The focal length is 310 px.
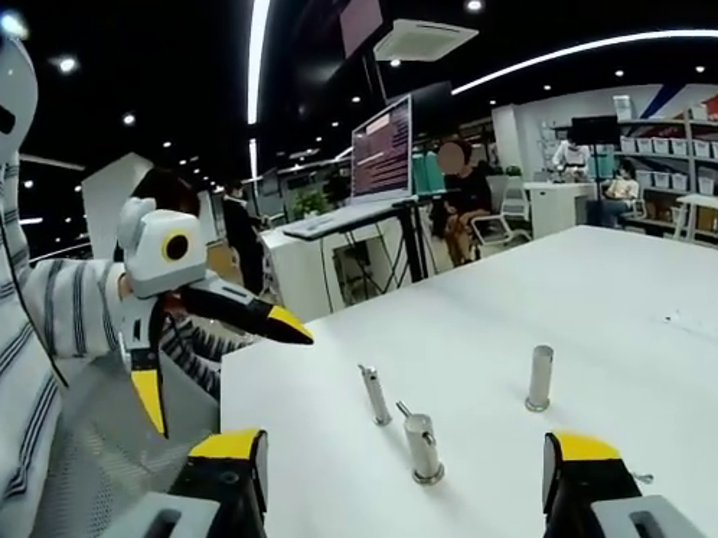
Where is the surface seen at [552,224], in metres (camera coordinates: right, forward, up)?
(2.093, 2.850, 0.544)

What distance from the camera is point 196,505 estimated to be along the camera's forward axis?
7.2 cm

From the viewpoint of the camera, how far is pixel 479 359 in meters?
0.34

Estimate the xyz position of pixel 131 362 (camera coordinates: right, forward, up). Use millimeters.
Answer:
(-163, 165, -60)

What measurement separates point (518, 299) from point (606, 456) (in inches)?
16.34

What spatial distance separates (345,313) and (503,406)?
1.208ft

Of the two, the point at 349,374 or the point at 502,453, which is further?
the point at 349,374

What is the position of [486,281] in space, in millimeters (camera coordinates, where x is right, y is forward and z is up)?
(253, 573, -23)

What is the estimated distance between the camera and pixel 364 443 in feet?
0.83

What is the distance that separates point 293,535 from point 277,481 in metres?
0.07

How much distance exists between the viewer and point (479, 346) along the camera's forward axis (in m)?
0.36

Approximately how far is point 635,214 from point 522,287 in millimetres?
3845

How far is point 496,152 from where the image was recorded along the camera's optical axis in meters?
5.51

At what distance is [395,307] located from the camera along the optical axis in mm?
548

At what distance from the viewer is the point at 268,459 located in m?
0.25

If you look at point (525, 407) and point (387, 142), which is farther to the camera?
point (387, 142)

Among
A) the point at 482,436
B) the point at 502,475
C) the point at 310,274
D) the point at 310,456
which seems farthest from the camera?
the point at 310,274

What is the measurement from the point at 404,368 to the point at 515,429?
0.543ft

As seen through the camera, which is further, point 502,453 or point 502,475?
point 502,453

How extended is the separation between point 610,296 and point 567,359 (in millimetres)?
216

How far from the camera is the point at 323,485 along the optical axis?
0.697ft

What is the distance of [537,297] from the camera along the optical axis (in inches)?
17.82

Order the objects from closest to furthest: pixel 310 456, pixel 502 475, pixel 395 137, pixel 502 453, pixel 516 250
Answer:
pixel 502 475 < pixel 502 453 < pixel 310 456 < pixel 395 137 < pixel 516 250
